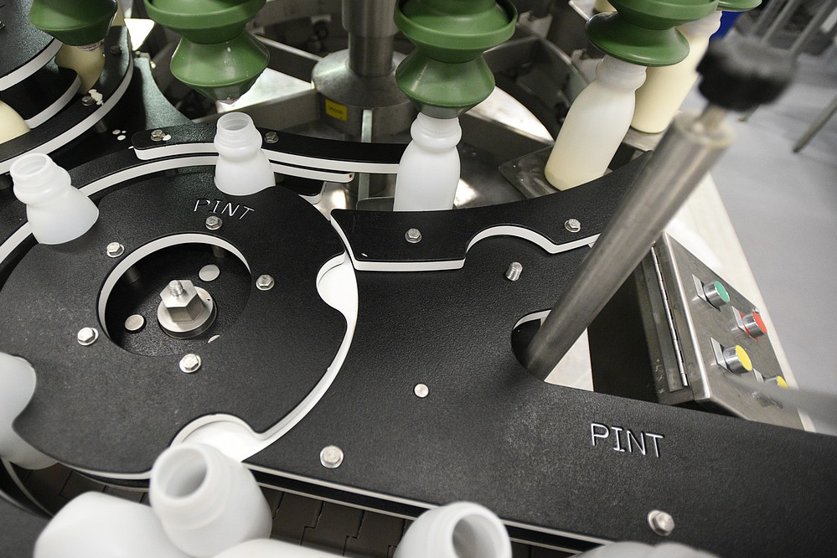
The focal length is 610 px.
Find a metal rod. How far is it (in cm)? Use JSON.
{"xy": [631, 232], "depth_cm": 47.4}
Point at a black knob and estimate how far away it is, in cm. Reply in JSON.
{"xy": [744, 73], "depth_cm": 36.6}
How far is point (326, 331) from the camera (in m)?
0.685
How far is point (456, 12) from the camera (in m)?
0.638
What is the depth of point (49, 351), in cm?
65.1
